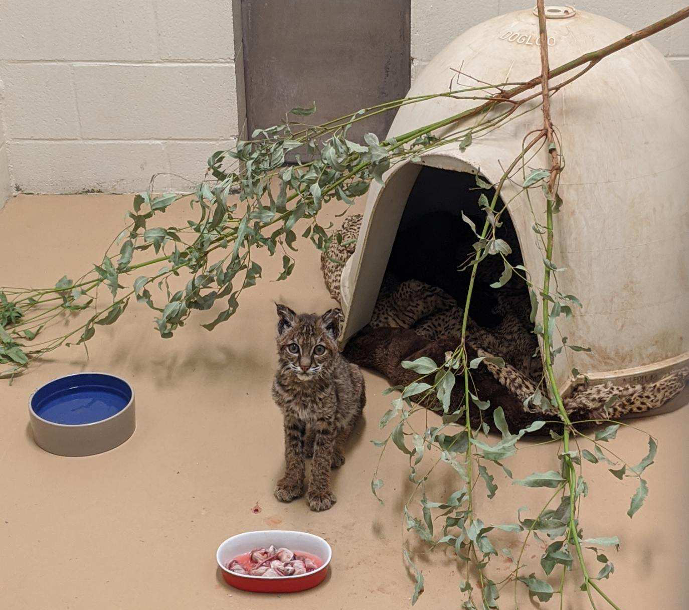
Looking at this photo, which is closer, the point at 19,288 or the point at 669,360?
the point at 669,360

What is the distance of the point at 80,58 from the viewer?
410 centimetres

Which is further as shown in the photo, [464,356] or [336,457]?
[336,457]

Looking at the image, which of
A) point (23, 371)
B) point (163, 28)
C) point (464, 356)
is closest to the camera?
point (464, 356)

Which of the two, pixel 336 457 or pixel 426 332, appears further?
pixel 426 332

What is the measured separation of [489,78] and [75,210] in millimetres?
2321

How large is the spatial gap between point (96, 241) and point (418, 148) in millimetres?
1826

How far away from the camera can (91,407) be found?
2.78 m

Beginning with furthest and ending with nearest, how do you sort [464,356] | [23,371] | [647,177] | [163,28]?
[163,28] → [23,371] → [647,177] → [464,356]

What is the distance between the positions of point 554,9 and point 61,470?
2.07 metres

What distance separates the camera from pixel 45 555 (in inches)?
89.7

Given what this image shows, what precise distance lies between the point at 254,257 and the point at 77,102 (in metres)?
1.24

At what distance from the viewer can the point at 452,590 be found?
2176 mm

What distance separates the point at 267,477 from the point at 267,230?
130cm

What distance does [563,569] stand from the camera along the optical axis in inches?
80.5

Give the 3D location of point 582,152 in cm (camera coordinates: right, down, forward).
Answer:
(68, -44, 252)

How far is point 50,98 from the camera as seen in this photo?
165 inches

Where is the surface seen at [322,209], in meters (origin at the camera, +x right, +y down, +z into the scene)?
(-0.10, -0.45, 4.12)

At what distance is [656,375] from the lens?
8.98 ft

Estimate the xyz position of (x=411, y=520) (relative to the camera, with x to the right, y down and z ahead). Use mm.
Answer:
(165, 531, 2166)

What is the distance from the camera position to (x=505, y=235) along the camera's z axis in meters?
3.69

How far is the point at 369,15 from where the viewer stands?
14.1 ft

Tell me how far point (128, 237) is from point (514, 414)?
4.39ft
